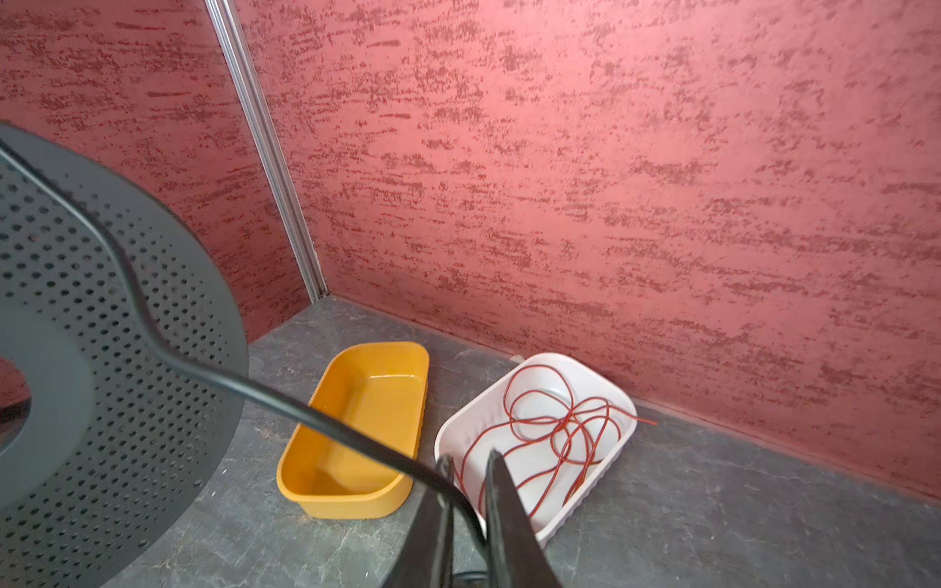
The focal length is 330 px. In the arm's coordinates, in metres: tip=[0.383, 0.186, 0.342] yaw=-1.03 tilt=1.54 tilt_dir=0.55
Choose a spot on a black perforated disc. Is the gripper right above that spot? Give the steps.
Black perforated disc: at (115, 450)
Spot straight below the gripper: below the picture
Error right in the picture ≈ -0.158 m
Error up in the picture ≈ 0.039 m
Picture right, in the arm's axes = (cos(yaw), sin(yaw)) = (cos(-1.03), sin(-1.03)) = (0.515, -0.857)
Picture up, in the arm's axes = (-sin(yaw), cos(yaw)) = (0.857, 0.515)
Move = error right * picture right + error up * picture up = -0.158 * (0.515, -0.857) + 0.039 * (0.857, 0.515) = (-0.048, 0.155) m
Goal = tip + move = (0.383, 0.186) + (-0.048, 0.155) = (0.335, 0.341) m
Distance to move = sqrt((-0.048)^2 + 0.155^2) = 0.162 m
Lined up (within 0.02 m)? 0.162 >= 0.02, so no
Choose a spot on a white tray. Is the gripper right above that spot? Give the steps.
White tray: at (482, 413)
Spot straight below the gripper: below the picture
Error right in the picture ≈ 0.002 m
Error up in the picture ≈ 0.267 m
Picture right, in the arm's axes = (cos(yaw), sin(yaw)) = (cos(-1.03), sin(-1.03)) = (0.515, -0.857)
Picture up, in the arm's axes = (-sin(yaw), cos(yaw)) = (0.857, 0.515)
Move = error right * picture right + error up * picture up = 0.002 * (0.515, -0.857) + 0.267 * (0.857, 0.515) = (0.230, 0.136) m
Goal = tip + move = (0.383, 0.186) + (0.230, 0.136) = (0.613, 0.322) m
Distance to move = sqrt(0.230^2 + 0.136^2) = 0.267 m
Lined up (within 0.02 m)? 0.267 >= 0.02, so no
